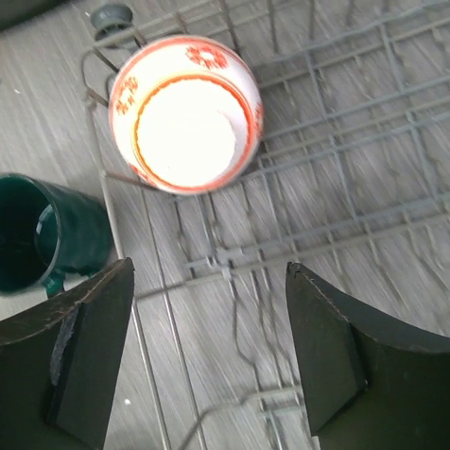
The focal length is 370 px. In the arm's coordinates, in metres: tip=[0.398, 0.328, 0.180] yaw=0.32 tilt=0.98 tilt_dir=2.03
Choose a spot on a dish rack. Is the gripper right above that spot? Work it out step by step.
Dish rack: at (378, 183)
Going straight down, the gripper lands at: (251, 265)
Gap right in the image ≈ 0.100 m
Gap up in the image ≈ 0.064 m
Image right, in the arm's axes = (cos(yaw), sin(yaw)) = (cos(0.32), sin(0.32)) = (0.949, 0.315)
Image up, in the arm's axes = (-sin(yaw), cos(yaw)) = (-0.315, 0.949)
Move = gap right × image right + gap up × image up = 0.100 × (0.949, 0.315) + 0.064 × (-0.315, 0.949) = (0.075, 0.092) m
New position = tip + move = (0.398, 0.328) + (0.075, 0.092) = (0.473, 0.420) m
Distance to move = √(0.075² + 0.092²) = 0.119 m
Lined up (within 0.02 m)? 0.119 ≥ 0.02, so no
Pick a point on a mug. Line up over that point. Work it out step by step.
Mug: at (27, 232)
Going straight down, the gripper lands at: (251, 265)
Gap right in the image ≈ -0.199 m
Gap up in the image ≈ 0.028 m
Image right, in the arm's axes = (cos(yaw), sin(yaw)) = (cos(0.32), sin(0.32)) = (0.949, 0.315)
Image up, in the arm's axes = (-sin(yaw), cos(yaw)) = (-0.315, 0.949)
Move = gap right × image right + gap up × image up = -0.199 × (0.949, 0.315) + 0.028 × (-0.315, 0.949) = (-0.198, -0.036) m
New position = tip + move = (0.398, 0.328) + (-0.198, -0.036) = (0.200, 0.292) m
Distance to move = √((-0.198)² + (-0.036)²) = 0.201 m
Lined up before moving (within 0.02 m)? 0.201 ≥ 0.02, so no
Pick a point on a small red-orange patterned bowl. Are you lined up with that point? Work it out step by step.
Small red-orange patterned bowl: at (185, 108)
Going straight down, the gripper lands at: (251, 265)
Gap right in the image ≈ -0.027 m
Gap up in the image ≈ 0.094 m
Image right, in the arm's axes = (cos(yaw), sin(yaw)) = (cos(0.32), sin(0.32)) = (0.949, 0.315)
Image up, in the arm's axes = (-sin(yaw), cos(yaw)) = (-0.315, 0.949)
Move = gap right × image right + gap up × image up = -0.027 × (0.949, 0.315) + 0.094 × (-0.315, 0.949) = (-0.055, 0.081) m
New position = tip + move = (0.398, 0.328) + (-0.055, 0.081) = (0.343, 0.409) m
Distance to move = √((-0.055)² + 0.081²) = 0.098 m
Lined up (within 0.02 m)? 0.098 ≥ 0.02, so no
